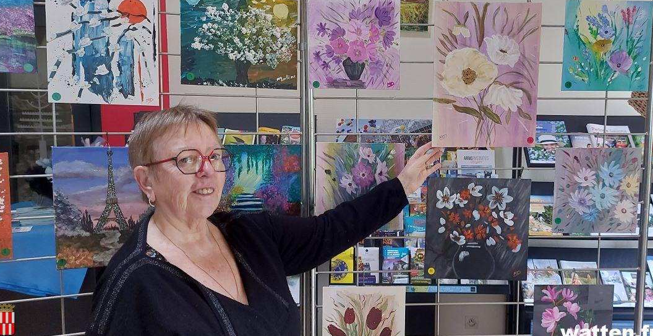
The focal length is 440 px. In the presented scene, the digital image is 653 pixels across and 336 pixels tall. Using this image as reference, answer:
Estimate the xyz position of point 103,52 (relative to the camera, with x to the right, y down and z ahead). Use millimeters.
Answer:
(-711, -369, 1410)

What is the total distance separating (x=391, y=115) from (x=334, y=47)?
127 centimetres

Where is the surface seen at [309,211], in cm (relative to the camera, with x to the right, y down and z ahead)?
(-6, 16, 163)

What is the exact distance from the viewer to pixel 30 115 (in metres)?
1.90

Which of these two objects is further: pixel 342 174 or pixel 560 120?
pixel 560 120

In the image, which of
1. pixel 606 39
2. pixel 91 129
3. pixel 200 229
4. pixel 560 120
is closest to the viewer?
pixel 200 229

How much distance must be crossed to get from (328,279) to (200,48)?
1217mm

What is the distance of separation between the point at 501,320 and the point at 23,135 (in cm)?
235

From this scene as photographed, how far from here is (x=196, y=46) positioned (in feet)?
4.75

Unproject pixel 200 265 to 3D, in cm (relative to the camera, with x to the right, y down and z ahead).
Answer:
(-35, 27, 123)

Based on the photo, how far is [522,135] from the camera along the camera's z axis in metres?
1.59

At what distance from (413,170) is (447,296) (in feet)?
3.58

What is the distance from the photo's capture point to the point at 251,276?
51.5 inches

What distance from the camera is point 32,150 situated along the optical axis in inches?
71.0

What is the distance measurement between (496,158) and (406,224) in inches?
35.2

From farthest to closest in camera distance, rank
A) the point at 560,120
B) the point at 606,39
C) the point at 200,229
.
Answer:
1. the point at 560,120
2. the point at 606,39
3. the point at 200,229

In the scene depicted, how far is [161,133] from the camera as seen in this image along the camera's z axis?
3.90ft

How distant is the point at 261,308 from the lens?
49.9 inches

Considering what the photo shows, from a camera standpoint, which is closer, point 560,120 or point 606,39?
point 606,39

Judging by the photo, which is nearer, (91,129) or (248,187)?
(248,187)

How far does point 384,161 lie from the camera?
5.23ft

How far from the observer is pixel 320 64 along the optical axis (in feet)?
4.93

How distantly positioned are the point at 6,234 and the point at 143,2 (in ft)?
2.89
